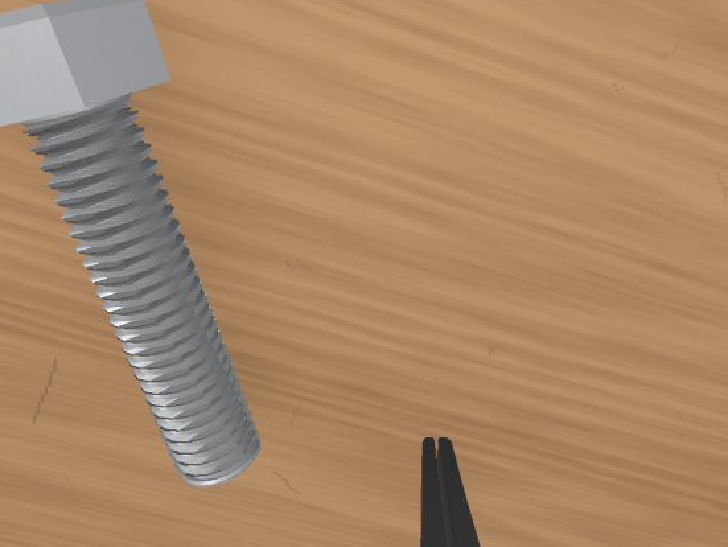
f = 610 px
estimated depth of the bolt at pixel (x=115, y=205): 8.8 centimeters
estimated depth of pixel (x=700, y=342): 11.8 centimeters
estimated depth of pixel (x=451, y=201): 10.6 centimeters
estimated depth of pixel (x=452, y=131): 10.1 centimeters
